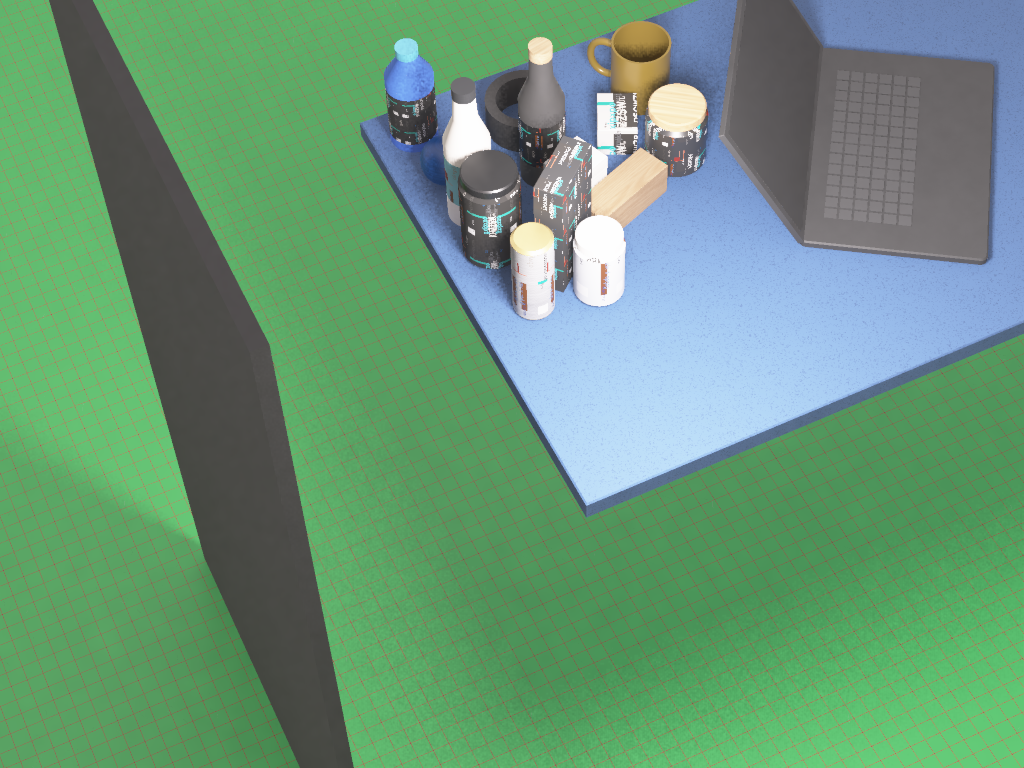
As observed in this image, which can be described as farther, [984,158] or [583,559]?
[583,559]

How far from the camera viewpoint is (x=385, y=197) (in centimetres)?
394.1

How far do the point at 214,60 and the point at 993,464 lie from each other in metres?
1.702

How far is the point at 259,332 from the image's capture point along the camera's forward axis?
78.19 inches

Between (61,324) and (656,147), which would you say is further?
(61,324)

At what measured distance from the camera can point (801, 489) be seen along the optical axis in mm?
3538

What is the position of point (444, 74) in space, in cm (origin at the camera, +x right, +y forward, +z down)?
(-13.1, 412.2, -60.2)

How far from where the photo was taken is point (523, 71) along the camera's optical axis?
111.55 inches

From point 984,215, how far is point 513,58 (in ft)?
5.276

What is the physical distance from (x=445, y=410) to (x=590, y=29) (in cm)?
95.4

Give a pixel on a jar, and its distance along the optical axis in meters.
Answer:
[489, 207], 2.593 meters

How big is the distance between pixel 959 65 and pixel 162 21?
75.08 inches

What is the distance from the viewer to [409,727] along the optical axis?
3.299 m

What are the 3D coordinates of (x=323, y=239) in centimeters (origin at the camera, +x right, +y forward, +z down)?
(-34.6, 388.5, -26.5)

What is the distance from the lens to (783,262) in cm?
269.1

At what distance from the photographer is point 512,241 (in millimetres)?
2551

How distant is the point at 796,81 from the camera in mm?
2787

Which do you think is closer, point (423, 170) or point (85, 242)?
point (423, 170)
